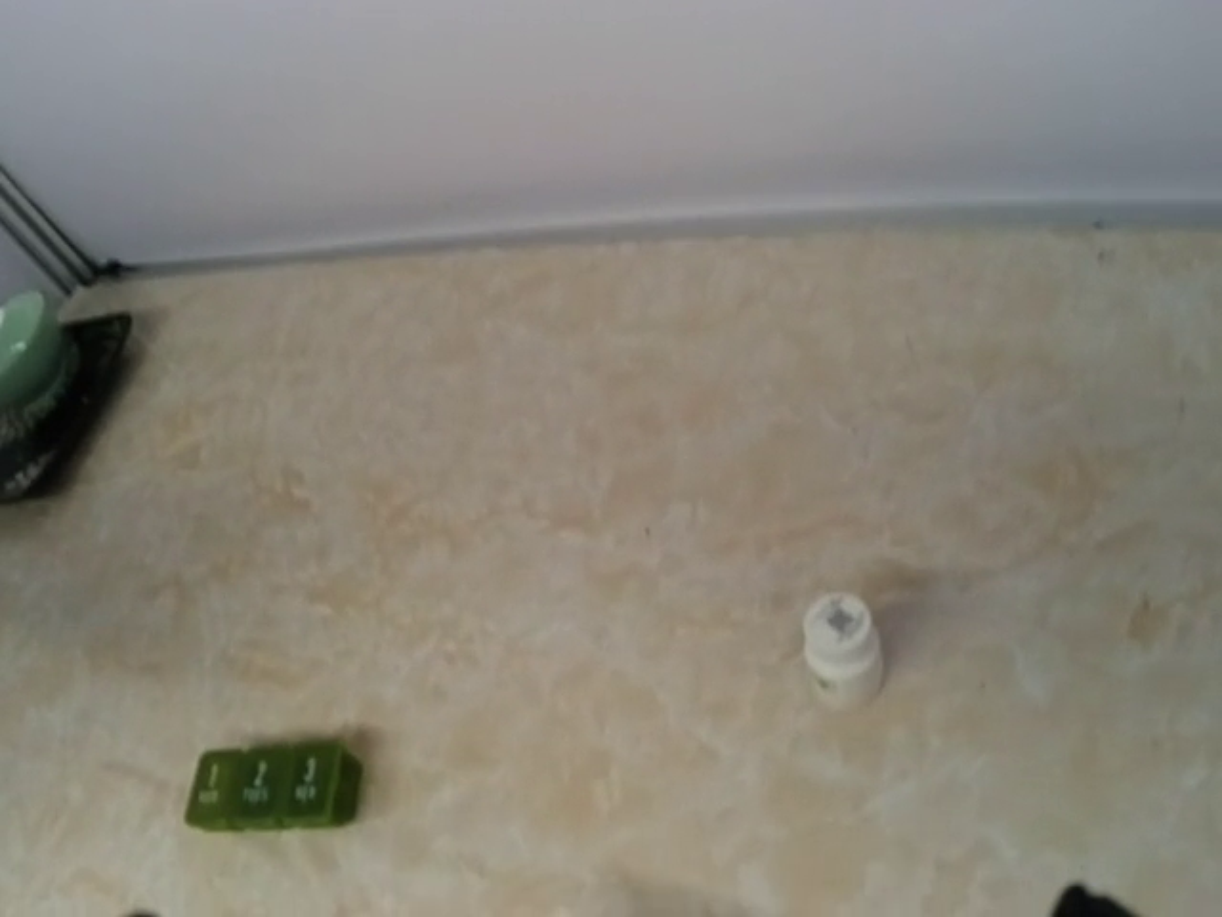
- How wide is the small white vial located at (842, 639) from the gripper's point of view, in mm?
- about 28mm
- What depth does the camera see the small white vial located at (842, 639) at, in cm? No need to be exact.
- about 35cm
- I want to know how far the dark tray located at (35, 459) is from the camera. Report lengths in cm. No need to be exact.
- about 72cm
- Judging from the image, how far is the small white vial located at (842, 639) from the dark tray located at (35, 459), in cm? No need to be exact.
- about 66cm
